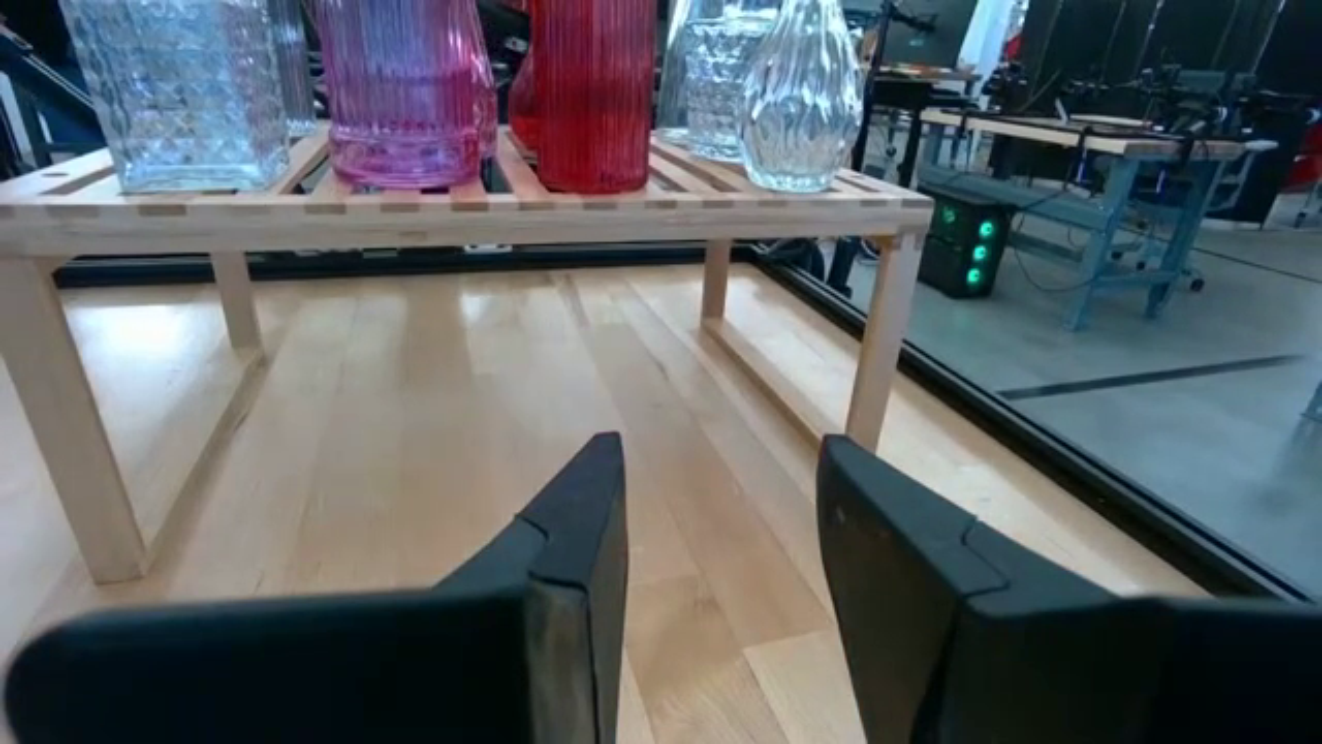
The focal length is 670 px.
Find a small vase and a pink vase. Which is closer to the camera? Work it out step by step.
Small vase: at (800, 120), depth ≈ 31.7 cm
Pink vase: at (401, 44), depth ≈ 27.1 cm
Compare the depths: 27.1 < 31.7
Closer to the camera: pink vase
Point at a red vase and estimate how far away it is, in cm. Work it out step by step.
Location: (593, 34)
Opposite edges: (538, 97), (651, 97)
Size in pixels = 651 - 538 = 113 px
Physical size ≈ 5.0 cm
Depth = focal length * physical size / size in pixels = 670 * 5.0 / 113 = 29.6 cm
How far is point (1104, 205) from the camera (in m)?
3.13
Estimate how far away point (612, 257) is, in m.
0.77
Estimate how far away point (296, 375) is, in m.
0.46
